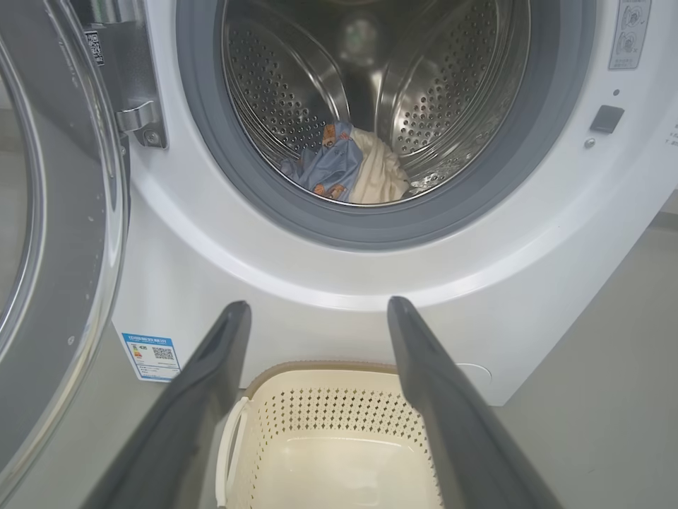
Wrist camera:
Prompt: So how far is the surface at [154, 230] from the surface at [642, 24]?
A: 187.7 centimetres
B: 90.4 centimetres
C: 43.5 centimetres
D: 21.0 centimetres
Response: C

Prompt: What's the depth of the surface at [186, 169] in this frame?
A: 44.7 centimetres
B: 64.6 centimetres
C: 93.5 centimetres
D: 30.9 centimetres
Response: D

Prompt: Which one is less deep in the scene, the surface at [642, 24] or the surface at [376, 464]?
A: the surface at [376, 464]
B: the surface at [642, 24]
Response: B

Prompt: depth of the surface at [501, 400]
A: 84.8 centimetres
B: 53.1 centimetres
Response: B

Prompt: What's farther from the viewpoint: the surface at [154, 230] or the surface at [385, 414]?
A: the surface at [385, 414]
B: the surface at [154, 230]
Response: A

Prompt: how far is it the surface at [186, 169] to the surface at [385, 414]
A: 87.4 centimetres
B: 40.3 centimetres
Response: B

